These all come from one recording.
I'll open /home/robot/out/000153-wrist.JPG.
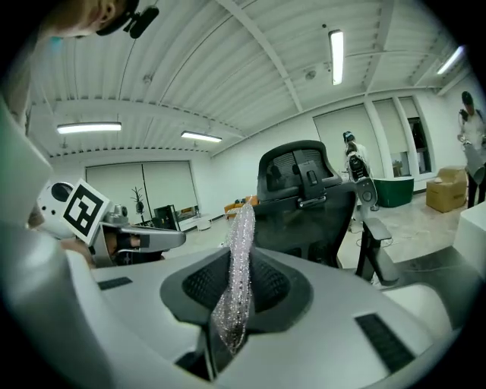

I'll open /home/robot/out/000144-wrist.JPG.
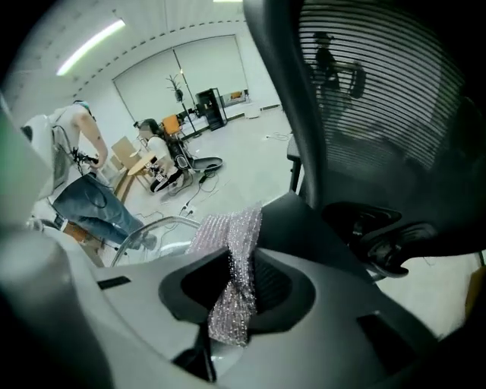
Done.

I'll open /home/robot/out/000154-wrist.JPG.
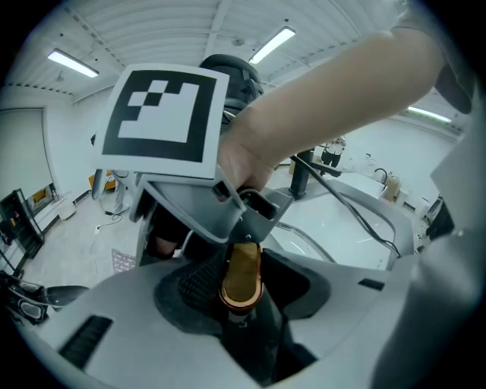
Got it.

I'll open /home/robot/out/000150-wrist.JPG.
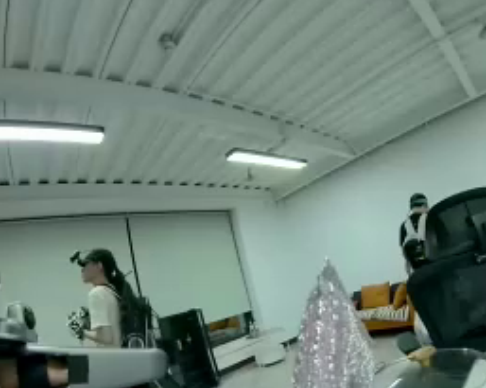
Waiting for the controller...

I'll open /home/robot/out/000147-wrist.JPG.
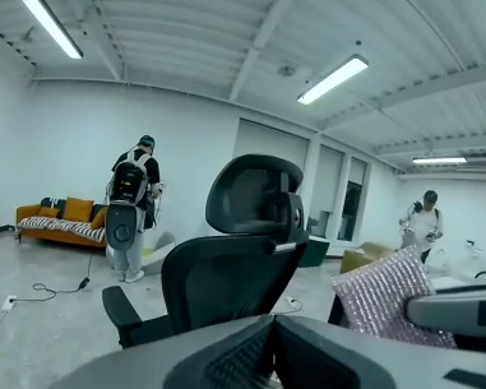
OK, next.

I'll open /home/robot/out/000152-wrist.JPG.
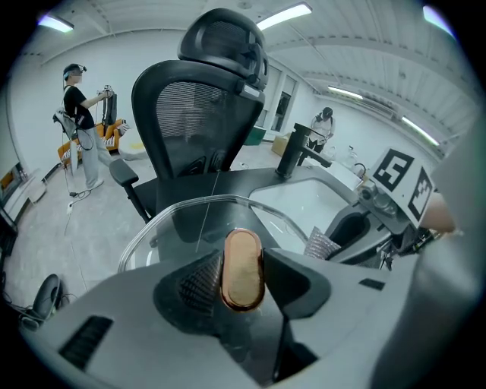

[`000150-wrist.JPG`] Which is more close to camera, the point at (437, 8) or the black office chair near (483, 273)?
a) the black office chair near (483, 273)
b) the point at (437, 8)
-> a) the black office chair near (483, 273)
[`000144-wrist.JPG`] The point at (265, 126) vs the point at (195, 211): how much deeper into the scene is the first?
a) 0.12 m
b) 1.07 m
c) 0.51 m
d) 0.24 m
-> b) 1.07 m
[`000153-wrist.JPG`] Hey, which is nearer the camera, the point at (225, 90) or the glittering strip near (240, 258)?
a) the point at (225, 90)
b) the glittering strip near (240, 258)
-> b) the glittering strip near (240, 258)
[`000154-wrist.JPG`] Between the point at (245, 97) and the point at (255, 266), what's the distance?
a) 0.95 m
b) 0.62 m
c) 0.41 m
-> c) 0.41 m
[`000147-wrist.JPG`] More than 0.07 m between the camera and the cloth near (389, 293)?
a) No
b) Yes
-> b) Yes
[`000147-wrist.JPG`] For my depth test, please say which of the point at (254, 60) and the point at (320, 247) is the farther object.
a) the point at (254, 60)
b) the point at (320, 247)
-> b) the point at (320, 247)
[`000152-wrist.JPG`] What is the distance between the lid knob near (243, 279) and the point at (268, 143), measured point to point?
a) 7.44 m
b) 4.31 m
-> b) 4.31 m
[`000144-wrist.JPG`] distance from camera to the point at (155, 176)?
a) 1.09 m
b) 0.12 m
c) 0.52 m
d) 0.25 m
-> a) 1.09 m
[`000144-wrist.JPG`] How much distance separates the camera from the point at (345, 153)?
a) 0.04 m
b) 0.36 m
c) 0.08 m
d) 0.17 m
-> c) 0.08 m
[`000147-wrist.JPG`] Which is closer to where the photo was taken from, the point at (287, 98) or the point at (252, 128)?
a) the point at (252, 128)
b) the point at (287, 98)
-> b) the point at (287, 98)
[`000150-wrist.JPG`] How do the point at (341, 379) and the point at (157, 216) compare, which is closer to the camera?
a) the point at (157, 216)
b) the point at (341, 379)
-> b) the point at (341, 379)
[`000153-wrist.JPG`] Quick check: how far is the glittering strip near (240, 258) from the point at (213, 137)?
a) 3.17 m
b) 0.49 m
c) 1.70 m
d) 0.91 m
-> a) 3.17 m
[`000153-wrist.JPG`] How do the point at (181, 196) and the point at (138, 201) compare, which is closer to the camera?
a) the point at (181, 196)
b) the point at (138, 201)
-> b) the point at (138, 201)
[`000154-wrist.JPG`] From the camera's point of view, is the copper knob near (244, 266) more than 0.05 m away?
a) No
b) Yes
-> b) Yes
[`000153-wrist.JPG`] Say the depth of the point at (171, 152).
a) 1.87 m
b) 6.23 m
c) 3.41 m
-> c) 3.41 m
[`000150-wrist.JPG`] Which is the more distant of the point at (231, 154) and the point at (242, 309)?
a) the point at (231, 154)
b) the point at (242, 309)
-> b) the point at (242, 309)
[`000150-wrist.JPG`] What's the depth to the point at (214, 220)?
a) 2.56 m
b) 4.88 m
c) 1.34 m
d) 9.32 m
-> b) 4.88 m
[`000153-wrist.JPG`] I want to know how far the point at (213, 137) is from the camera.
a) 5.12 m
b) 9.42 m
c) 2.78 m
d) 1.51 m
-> c) 2.78 m
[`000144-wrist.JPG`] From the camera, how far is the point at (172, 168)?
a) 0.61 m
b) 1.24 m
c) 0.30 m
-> b) 1.24 m
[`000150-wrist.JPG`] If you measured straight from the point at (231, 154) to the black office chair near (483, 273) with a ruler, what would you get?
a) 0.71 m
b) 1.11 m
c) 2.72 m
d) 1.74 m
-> c) 2.72 m
